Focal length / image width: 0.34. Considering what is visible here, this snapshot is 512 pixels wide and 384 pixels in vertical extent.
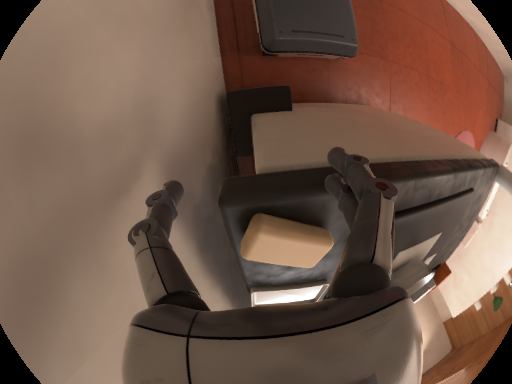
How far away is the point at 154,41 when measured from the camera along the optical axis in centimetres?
15.1

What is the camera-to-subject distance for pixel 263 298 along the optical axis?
26.9 cm

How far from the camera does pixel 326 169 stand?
0.586 feet

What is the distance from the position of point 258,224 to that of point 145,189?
0.418ft

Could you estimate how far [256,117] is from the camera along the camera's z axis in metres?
0.521

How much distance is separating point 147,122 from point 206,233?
0.250 m

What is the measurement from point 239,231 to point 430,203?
28.3 cm

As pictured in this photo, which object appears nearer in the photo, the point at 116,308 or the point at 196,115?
the point at 116,308

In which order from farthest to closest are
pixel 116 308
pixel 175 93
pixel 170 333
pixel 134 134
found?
pixel 175 93, pixel 134 134, pixel 116 308, pixel 170 333

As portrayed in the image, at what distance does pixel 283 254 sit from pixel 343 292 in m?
0.126

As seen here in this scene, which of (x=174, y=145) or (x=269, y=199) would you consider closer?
(x=269, y=199)

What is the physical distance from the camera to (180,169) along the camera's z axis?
259 millimetres

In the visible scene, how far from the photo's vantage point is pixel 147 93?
0.161m

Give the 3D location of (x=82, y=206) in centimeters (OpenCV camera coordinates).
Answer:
(-12.1, 1.0, 7.7)

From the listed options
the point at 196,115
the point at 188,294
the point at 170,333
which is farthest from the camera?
the point at 196,115

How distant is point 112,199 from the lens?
11.1cm

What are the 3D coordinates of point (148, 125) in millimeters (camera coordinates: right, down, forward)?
(-129, -80, 170)

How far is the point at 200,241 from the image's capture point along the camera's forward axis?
0.307 m

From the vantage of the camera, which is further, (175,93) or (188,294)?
(175,93)

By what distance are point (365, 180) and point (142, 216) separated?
0.627ft

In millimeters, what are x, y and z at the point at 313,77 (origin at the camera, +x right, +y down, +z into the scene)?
(325, -646, 795)

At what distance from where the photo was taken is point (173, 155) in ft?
0.778

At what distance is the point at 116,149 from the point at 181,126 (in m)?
0.170
